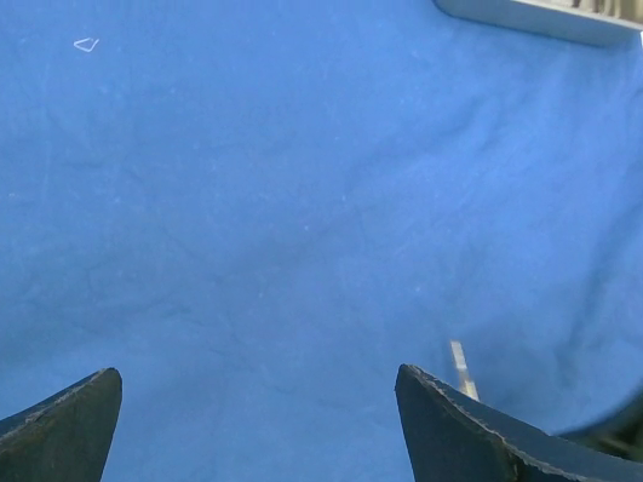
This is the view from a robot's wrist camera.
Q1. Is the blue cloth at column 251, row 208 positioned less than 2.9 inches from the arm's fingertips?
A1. no

